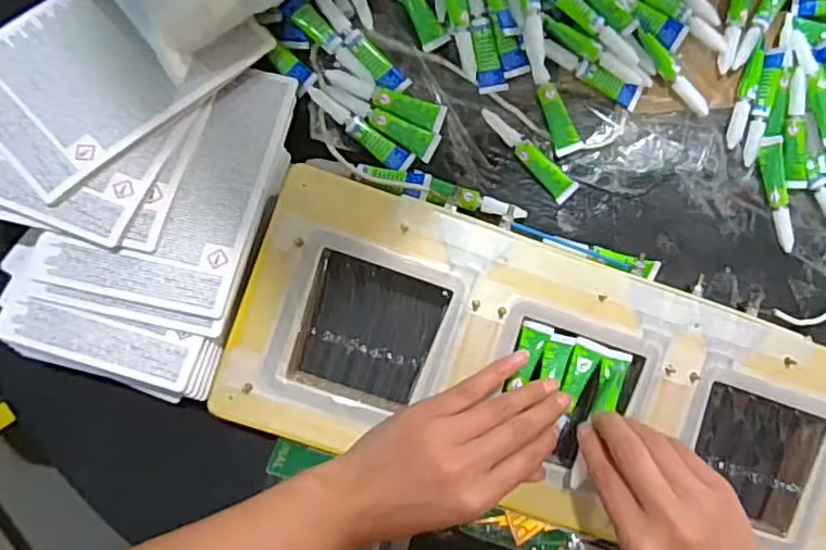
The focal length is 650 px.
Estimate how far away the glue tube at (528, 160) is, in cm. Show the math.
Endpoints: (482, 110), (570, 197)
Real size ≈ 8.7 cm
Size in the image = √((570 - 482)² + (197 - 110)²) = 124 px
Depth = focal length · real size / size in the image = 650 · 8.7 / 124 = 45.6 cm
